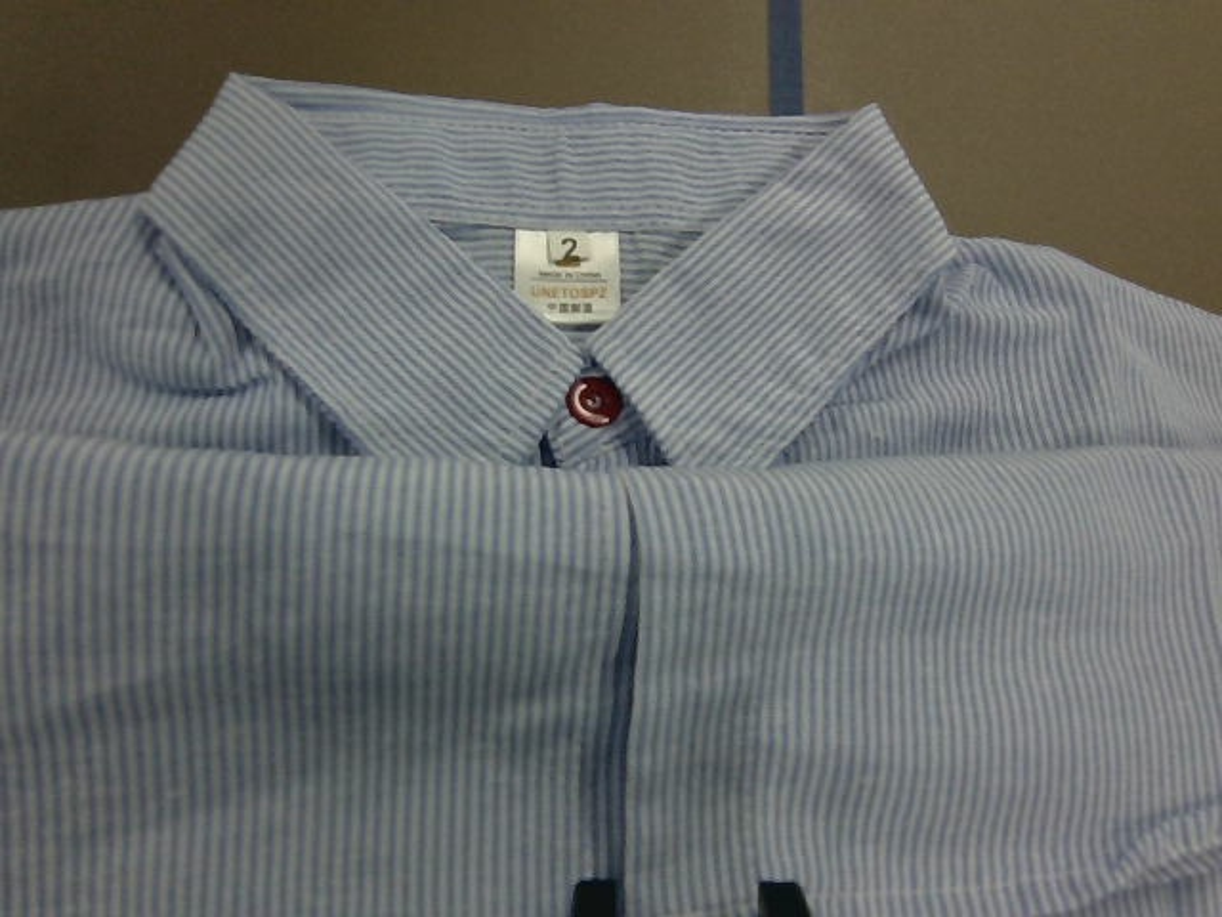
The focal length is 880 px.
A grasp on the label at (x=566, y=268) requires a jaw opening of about 0.025 m.
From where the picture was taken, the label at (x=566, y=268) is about 0.214 m away.
